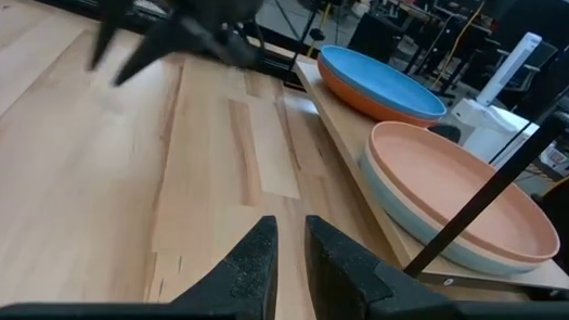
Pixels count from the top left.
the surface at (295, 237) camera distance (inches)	12
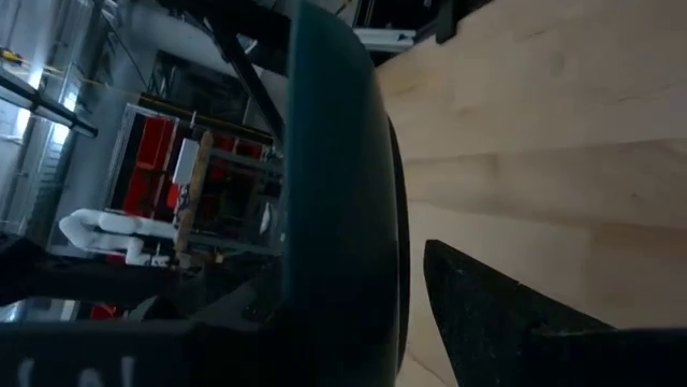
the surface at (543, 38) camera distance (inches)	10
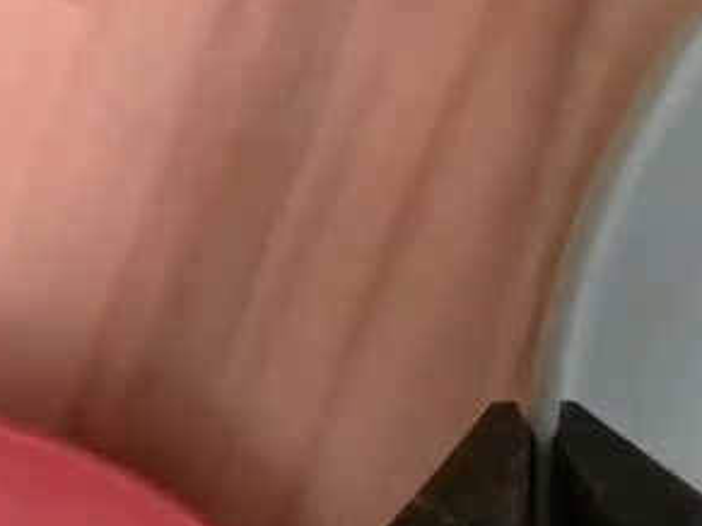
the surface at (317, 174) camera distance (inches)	7
